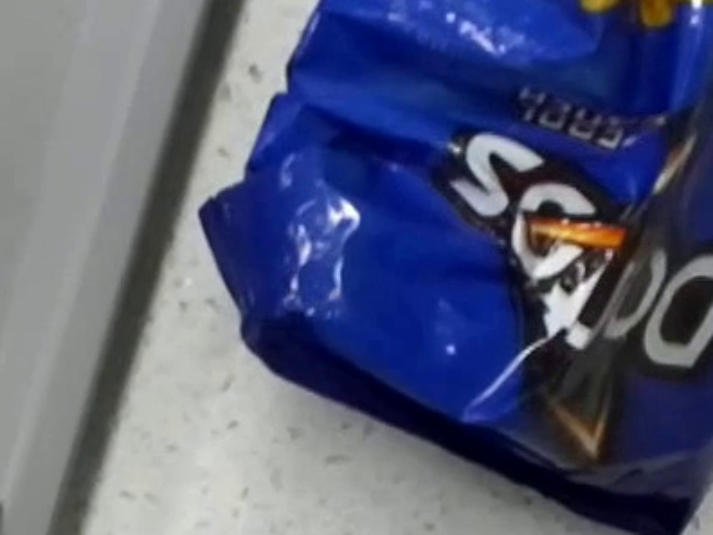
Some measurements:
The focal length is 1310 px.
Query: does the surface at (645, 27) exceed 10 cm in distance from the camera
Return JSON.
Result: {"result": true}
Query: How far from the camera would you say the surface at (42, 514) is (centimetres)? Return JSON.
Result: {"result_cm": 24.9}
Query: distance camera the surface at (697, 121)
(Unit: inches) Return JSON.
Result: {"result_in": 8.1}
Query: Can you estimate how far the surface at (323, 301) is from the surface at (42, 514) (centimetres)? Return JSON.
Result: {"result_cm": 7.9}
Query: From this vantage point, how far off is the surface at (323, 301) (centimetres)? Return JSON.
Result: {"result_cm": 21.3}
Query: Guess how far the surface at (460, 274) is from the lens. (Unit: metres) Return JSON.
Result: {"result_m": 0.218}
